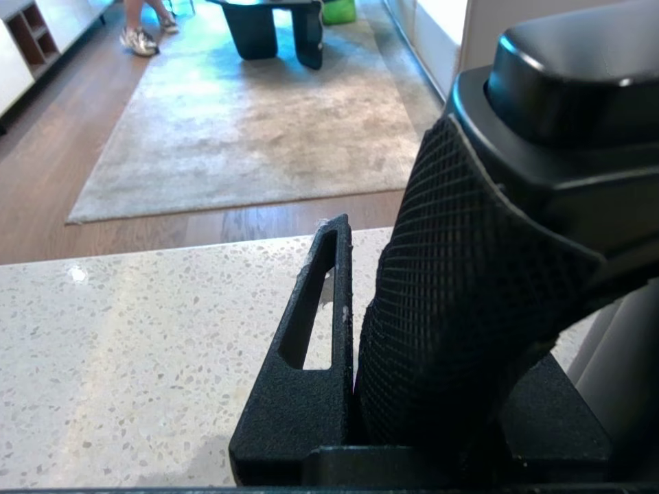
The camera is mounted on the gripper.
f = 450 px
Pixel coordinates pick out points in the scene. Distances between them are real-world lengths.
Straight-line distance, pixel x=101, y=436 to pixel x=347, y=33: 3.26 meters.
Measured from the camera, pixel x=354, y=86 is 2.45 meters away.
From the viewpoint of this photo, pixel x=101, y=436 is 0.21 meters away.
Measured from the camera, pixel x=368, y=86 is 2.44 meters away.
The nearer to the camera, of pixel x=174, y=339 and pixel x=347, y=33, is pixel x=174, y=339.
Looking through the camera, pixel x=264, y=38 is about 2.70 meters away.
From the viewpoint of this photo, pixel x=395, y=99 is 2.30 meters away.
